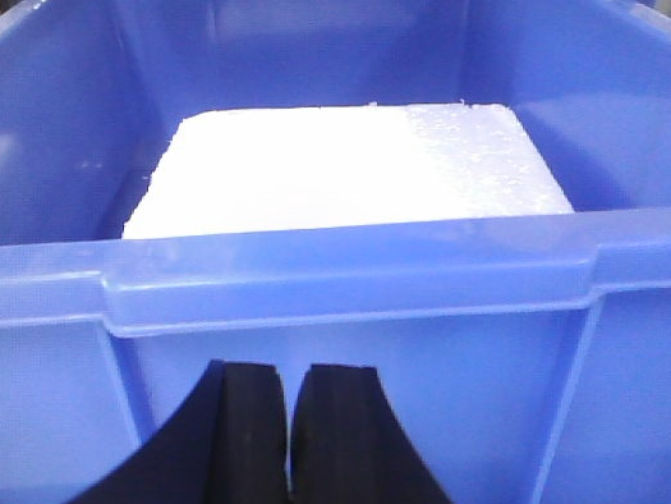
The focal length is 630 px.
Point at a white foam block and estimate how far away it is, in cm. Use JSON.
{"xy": [345, 163], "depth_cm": 40.2}
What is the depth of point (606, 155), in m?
0.334
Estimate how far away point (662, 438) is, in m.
0.219
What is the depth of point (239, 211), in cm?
35.9
